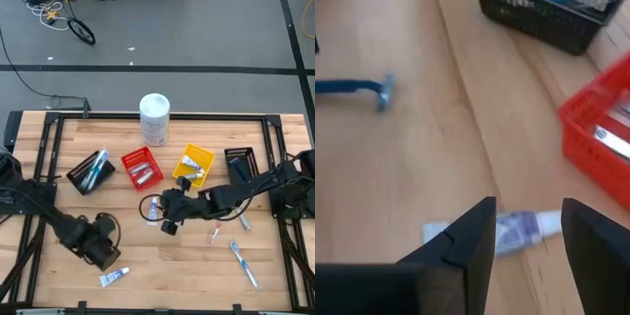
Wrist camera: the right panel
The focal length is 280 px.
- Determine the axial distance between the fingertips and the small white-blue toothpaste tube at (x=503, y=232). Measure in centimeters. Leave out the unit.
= 6.9
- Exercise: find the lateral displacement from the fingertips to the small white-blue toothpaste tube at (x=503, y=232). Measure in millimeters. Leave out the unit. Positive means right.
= -14
